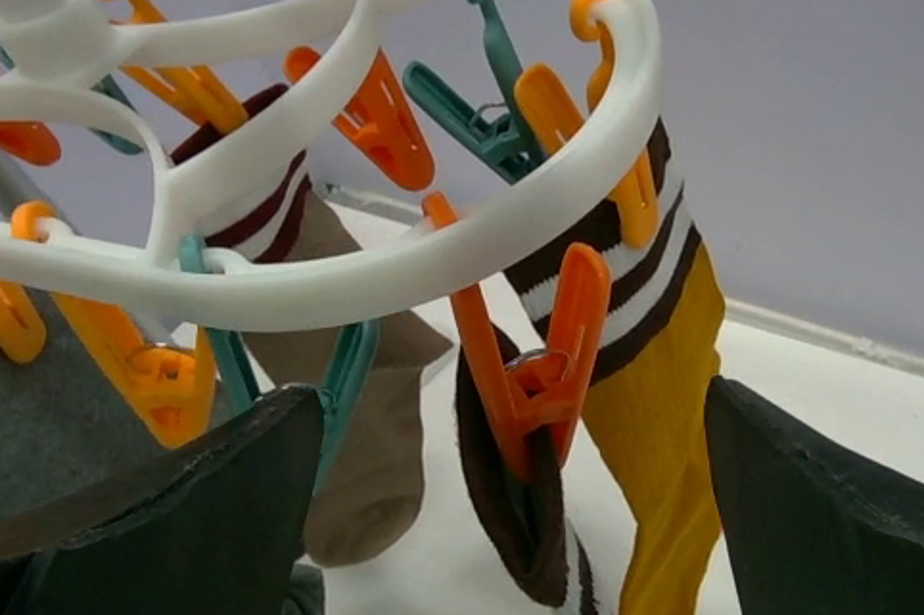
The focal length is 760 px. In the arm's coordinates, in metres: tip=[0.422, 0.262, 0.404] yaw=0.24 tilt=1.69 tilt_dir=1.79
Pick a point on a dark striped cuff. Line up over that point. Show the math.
Dark striped cuff: at (520, 508)
Going straight down, the gripper lands at: (532, 460)
Error right in the image ≈ -0.004 m
Error up in the image ≈ -0.005 m
Image right, in the arm's axes = (cos(yaw), sin(yaw)) = (cos(0.24), sin(0.24)) = (0.971, 0.238)
Image up, in the arm's axes = (-sin(yaw), cos(yaw)) = (-0.238, 0.971)
Move = error right * image right + error up * image up = -0.004 * (0.971, 0.238) + (-0.005) * (-0.238, 0.971) = (-0.003, -0.006) m
Goal = tip + move = (0.422, 0.262) + (-0.003, -0.006) = (0.419, 0.256) m
Distance to move = sqrt((-0.003)^2 + (-0.006)^2) = 0.007 m
Lined up already (within 0.02 m)? 0.007 < 0.02, so yes
